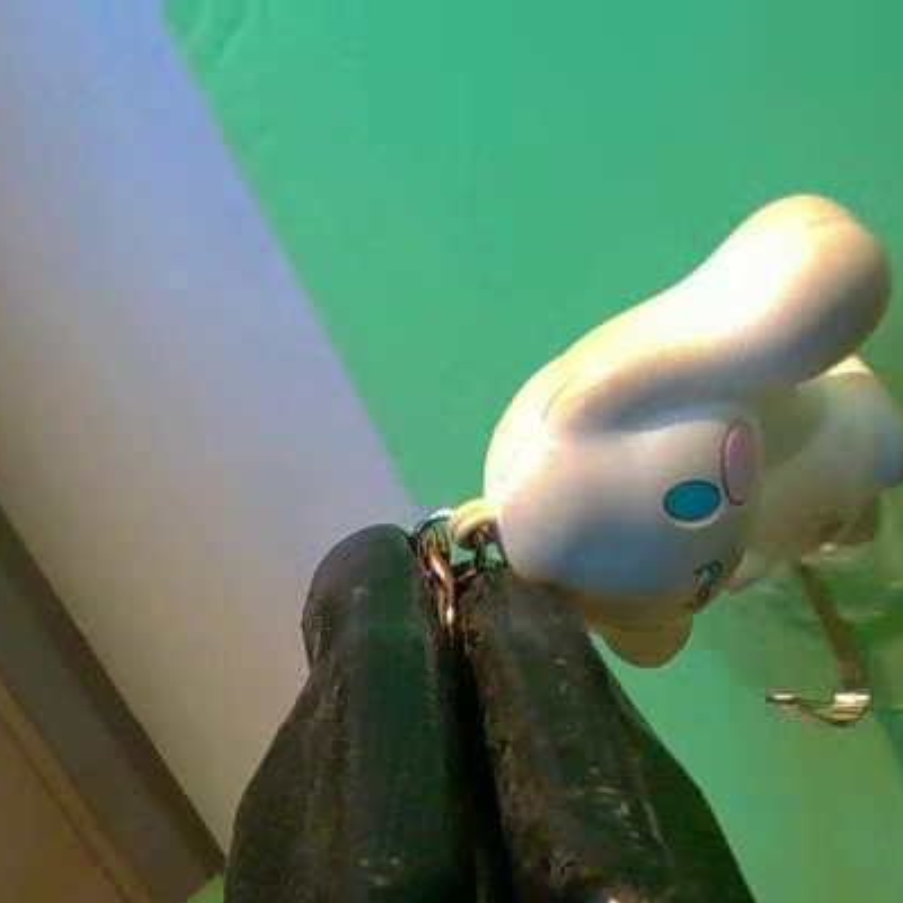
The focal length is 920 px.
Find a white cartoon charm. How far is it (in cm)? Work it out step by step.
Location: (689, 448)
Opposite edges: (531, 578), (872, 333)
Size in the image = √((872 - 531)² + (578 - 333)²) = 420 px
Physical size ≈ 3.8 cm
Depth = focal length × physical size / size in the image = 920 × 3.8 / 420 = 8.3 cm
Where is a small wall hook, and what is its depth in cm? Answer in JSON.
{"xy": [845, 707], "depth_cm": 12.7}
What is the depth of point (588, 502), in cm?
8.7
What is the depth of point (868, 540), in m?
0.11
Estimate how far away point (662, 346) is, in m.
0.08
